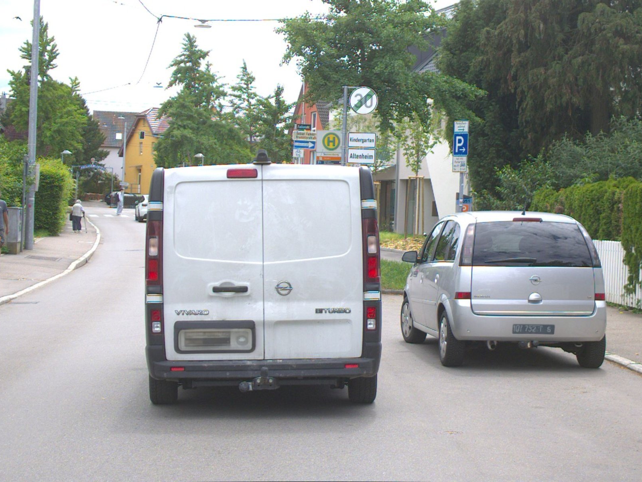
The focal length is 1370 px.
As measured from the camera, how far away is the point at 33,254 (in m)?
38.7

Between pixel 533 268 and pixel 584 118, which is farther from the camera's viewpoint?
pixel 584 118

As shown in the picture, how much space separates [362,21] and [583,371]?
1586cm

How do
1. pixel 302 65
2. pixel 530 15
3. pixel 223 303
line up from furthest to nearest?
1. pixel 530 15
2. pixel 302 65
3. pixel 223 303

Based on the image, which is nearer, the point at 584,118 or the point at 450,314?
the point at 450,314

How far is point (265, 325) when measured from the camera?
33.1 ft

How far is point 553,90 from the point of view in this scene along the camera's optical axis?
32.0m

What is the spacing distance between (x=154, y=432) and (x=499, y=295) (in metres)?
4.82

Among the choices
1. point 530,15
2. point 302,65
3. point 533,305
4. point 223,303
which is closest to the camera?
point 223,303

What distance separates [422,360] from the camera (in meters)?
15.0

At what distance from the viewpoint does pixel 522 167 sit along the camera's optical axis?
31307 millimetres

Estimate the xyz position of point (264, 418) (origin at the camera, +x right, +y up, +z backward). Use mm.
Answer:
(-437, -1362, -10616)

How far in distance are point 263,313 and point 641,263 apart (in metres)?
12.7

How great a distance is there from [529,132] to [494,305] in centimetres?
2105

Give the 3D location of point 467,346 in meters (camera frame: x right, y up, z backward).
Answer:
(1.47, -1.06, -13.88)

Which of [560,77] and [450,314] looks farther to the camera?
[560,77]

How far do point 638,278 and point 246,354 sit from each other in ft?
42.6

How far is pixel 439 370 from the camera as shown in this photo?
14.1 meters

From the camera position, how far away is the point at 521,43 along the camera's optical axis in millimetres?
33122

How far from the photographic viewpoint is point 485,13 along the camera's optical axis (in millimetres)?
35484

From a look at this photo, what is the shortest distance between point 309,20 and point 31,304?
29.1 ft

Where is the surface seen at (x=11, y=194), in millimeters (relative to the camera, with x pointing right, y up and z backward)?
(-7383, 1099, -32694)

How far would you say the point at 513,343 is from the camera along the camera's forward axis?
44.9 feet
